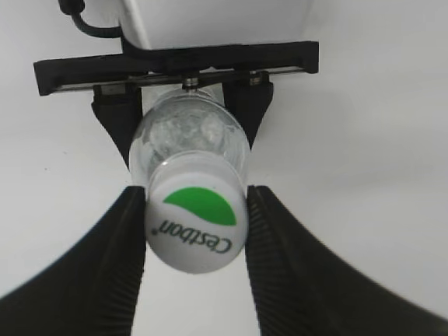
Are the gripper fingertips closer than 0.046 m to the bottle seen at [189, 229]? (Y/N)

Y

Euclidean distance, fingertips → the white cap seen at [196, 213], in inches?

Close to 0.9 in.

